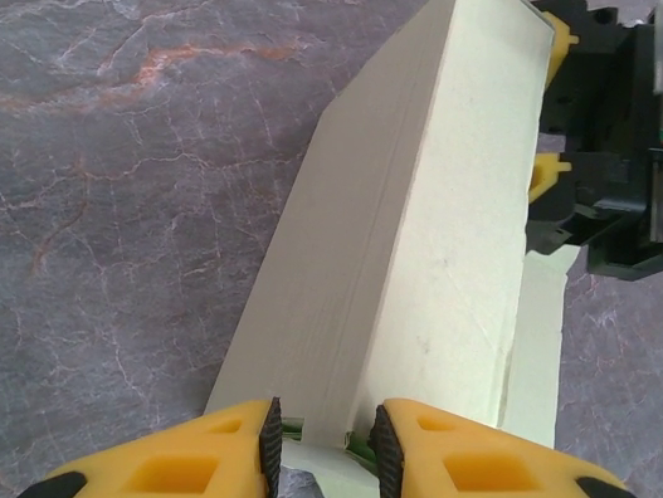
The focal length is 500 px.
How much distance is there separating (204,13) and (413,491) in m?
0.21

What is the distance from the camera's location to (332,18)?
0.26 metres

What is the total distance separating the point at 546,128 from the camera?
8.66 inches

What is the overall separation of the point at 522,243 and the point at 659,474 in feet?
0.95

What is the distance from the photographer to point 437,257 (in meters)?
0.12

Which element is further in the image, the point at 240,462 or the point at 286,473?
the point at 286,473

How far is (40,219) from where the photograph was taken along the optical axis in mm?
160

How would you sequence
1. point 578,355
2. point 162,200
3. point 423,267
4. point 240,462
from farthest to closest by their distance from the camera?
1. point 578,355
2. point 162,200
3. point 423,267
4. point 240,462

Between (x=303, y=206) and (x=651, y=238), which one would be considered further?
(x=303, y=206)

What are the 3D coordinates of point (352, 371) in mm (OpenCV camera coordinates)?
(4, 25, 103)

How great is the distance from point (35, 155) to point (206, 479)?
0.14 meters

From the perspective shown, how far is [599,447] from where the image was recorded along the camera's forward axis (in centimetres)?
29.4

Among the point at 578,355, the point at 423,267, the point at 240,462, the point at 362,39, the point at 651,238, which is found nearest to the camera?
the point at 240,462

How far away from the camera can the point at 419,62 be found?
147mm

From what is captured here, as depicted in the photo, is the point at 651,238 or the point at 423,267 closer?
the point at 423,267

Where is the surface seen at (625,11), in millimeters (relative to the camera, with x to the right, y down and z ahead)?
(287, -232, 480)

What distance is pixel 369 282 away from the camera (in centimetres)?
11.5

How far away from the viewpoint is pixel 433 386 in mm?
106

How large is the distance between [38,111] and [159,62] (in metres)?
0.05

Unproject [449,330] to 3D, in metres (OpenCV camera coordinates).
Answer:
(0.027, 0.018, 0.113)

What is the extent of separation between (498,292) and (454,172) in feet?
0.10

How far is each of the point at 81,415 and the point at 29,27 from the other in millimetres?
136

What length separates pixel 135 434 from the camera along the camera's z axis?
6.34 inches
